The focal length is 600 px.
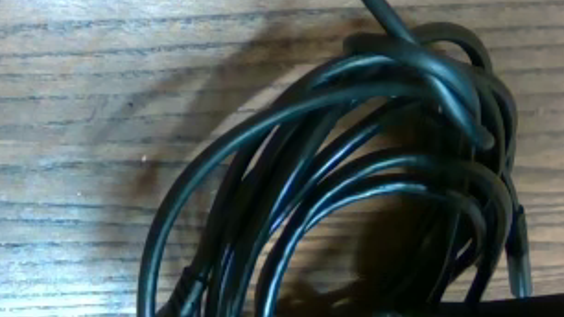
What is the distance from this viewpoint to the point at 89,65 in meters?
0.140

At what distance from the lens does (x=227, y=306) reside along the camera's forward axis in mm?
154

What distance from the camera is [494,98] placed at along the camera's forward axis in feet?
0.589

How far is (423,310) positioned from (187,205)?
0.083m

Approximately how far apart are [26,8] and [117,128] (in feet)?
0.119

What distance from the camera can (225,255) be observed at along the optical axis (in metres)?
0.155

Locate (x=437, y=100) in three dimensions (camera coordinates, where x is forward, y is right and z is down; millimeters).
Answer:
(163, 40, -15)

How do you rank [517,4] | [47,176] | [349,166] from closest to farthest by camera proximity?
[47,176] → [349,166] → [517,4]

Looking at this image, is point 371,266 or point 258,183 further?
point 371,266

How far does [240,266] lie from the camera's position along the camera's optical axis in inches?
6.02

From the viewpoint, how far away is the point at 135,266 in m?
0.168

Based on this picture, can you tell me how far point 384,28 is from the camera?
0.161m

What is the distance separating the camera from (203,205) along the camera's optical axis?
0.555 feet

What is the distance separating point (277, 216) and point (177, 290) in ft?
0.112

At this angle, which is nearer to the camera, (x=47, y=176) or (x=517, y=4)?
(x=47, y=176)

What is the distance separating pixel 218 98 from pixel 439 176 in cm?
6.9

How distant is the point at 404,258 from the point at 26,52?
136 millimetres

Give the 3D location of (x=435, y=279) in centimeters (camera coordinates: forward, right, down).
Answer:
(20.0, 4.9, 3.9)

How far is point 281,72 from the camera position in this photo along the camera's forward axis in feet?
0.536

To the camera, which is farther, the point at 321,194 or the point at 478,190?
the point at 478,190

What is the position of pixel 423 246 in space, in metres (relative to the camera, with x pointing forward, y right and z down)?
(0.201, 0.045, 0.028)

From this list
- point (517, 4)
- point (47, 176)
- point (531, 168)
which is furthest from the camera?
point (531, 168)
